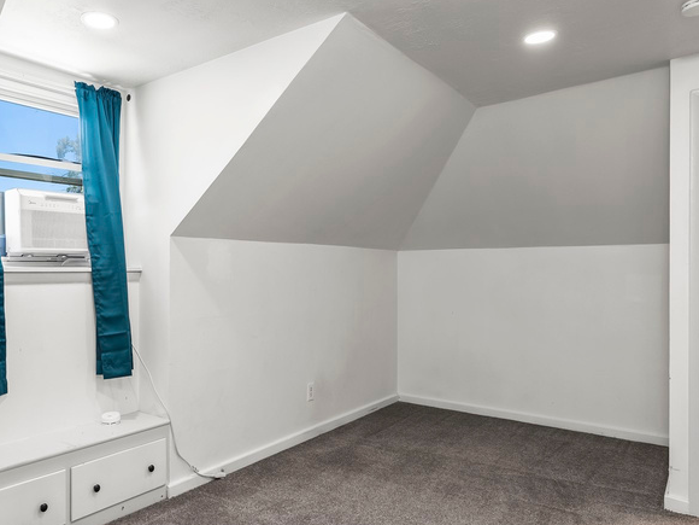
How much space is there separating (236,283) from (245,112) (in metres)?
1.06

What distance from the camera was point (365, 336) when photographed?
460 centimetres

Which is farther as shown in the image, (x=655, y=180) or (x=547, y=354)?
(x=547, y=354)

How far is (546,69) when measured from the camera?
327 cm

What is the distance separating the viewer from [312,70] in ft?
8.63

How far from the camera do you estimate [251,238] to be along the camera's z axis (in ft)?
11.2

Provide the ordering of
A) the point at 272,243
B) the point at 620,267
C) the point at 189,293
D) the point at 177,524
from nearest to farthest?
the point at 177,524
the point at 189,293
the point at 272,243
the point at 620,267

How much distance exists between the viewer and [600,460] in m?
3.75

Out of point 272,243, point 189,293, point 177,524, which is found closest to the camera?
point 177,524

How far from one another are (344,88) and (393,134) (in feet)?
2.25

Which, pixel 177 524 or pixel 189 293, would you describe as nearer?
pixel 177 524

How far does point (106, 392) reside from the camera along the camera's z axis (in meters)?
2.93

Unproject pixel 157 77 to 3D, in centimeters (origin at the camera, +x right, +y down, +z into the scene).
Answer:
(-108, -103, 302)

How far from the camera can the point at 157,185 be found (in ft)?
9.81

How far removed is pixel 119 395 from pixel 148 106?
1627 millimetres

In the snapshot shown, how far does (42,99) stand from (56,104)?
75mm

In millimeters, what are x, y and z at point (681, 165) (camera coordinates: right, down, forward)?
(1597, -475, 3062)

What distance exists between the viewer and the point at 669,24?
2.75 metres

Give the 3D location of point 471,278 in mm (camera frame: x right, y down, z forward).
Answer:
(958, 128, 4835)

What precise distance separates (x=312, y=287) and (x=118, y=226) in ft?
4.92

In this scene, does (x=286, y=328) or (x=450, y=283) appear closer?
(x=286, y=328)

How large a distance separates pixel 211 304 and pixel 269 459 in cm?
107

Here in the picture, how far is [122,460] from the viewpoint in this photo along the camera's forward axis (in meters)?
2.57
